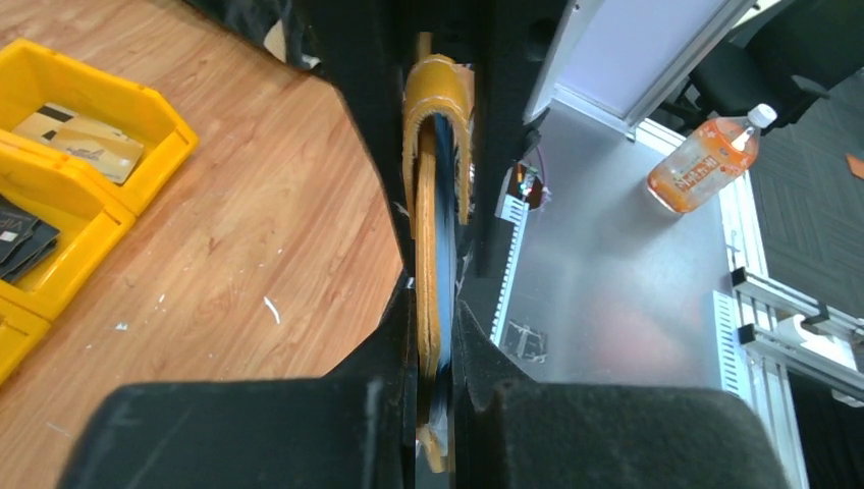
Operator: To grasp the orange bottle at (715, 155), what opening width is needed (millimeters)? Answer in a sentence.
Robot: The orange bottle at (715, 155) measures 94 millimeters across.
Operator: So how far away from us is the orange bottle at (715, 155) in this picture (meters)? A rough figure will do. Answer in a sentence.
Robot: In this image, the depth of the orange bottle at (715, 155) is roughly 0.66 meters.
